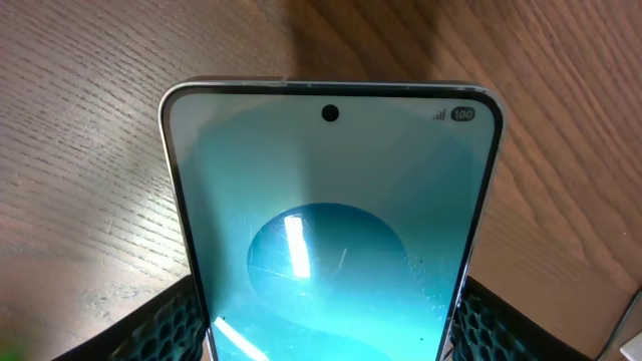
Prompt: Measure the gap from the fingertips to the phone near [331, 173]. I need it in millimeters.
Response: 43 mm.

